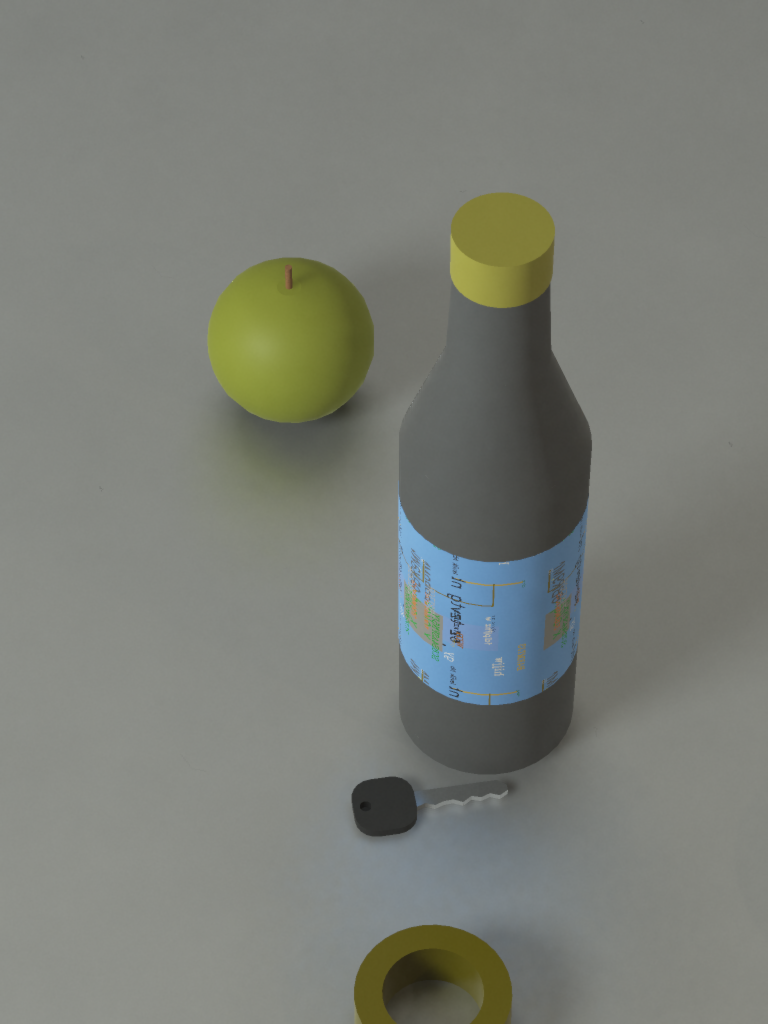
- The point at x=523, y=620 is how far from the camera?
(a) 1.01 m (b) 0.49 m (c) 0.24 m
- (a)
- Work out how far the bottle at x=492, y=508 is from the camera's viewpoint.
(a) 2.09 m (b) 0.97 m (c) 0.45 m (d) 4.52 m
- (b)
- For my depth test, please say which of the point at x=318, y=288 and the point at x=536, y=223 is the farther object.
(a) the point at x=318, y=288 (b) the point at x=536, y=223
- (a)
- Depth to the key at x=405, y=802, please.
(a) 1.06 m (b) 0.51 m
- (a)
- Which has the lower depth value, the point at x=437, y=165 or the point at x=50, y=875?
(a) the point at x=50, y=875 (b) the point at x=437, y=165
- (a)
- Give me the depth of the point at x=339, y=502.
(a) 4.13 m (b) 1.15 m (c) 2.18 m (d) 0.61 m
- (b)
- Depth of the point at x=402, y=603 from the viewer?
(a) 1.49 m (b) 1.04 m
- (b)
